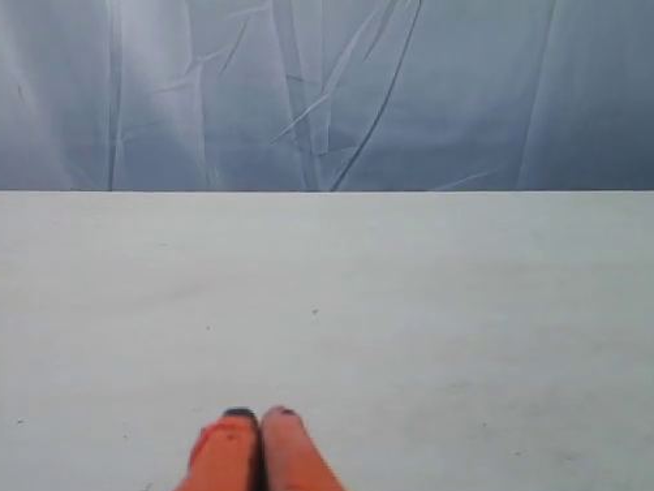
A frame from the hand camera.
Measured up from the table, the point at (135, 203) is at 0.000 metres.
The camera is 0.271 metres above the table.
